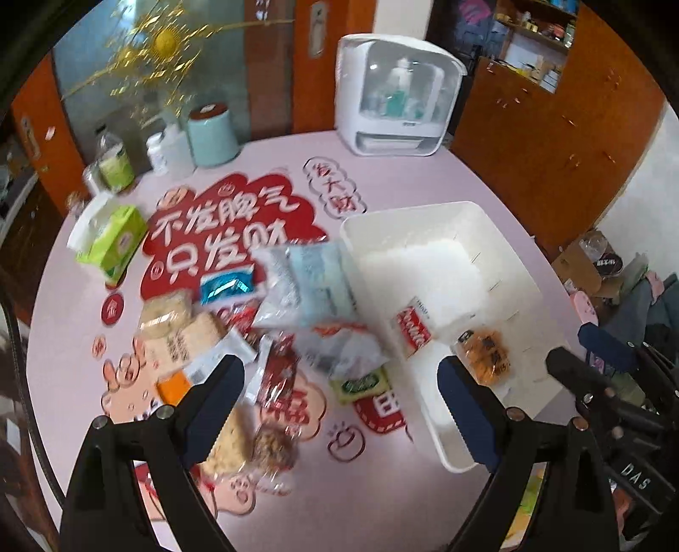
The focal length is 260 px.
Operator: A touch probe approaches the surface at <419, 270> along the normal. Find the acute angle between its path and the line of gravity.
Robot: 2 deg
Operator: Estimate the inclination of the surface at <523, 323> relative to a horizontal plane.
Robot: 87 deg
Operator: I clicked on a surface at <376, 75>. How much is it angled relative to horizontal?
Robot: 79 deg
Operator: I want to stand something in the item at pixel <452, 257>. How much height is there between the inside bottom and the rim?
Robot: 8.4 cm
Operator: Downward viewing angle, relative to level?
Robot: 56 deg
